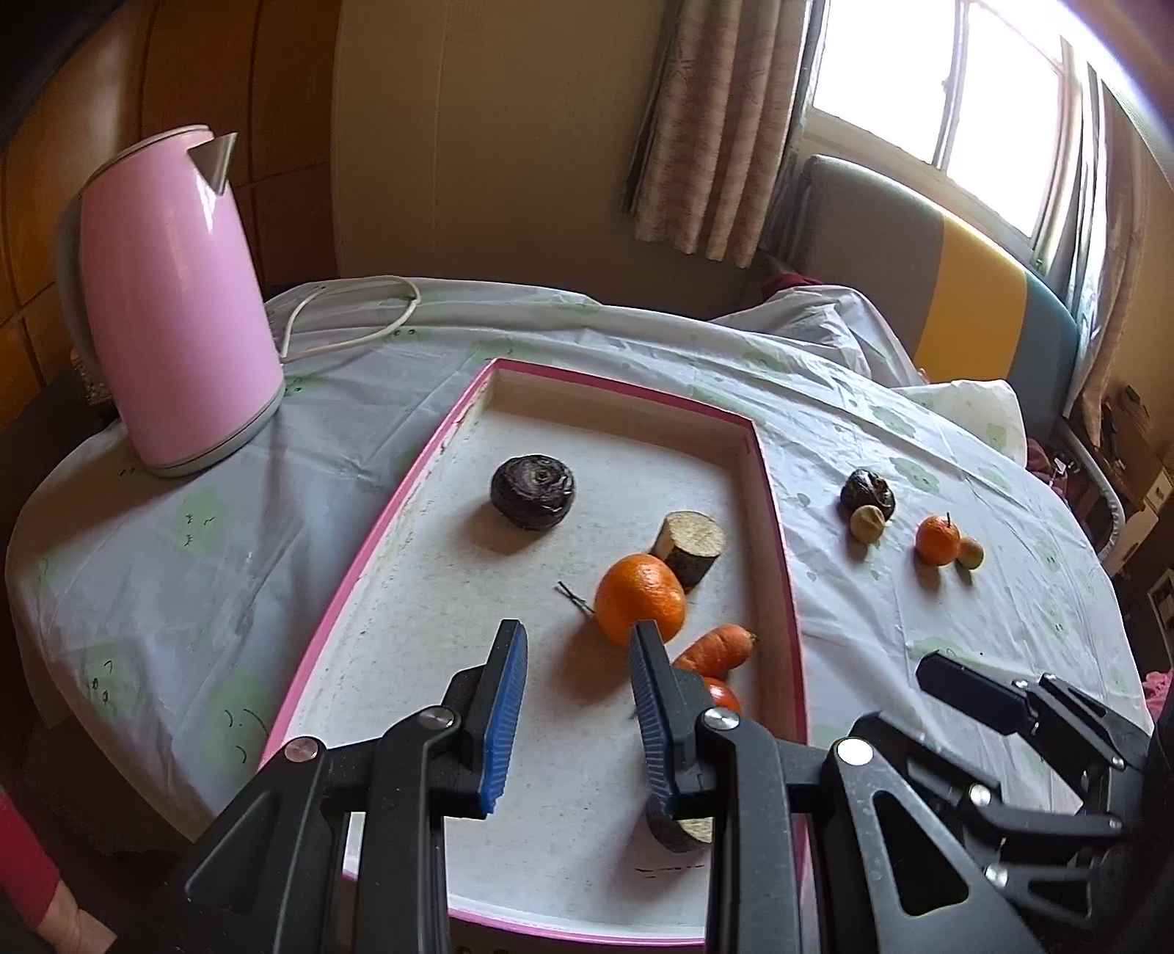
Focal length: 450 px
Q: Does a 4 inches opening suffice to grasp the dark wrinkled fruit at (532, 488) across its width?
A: Yes.
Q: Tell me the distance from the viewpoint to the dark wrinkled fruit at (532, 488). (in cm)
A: Its depth is about 22 centimeters.
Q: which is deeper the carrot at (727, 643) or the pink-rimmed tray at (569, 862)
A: My answer is the carrot.
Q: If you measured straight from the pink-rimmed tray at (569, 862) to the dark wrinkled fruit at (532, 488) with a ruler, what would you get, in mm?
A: 168 millimeters
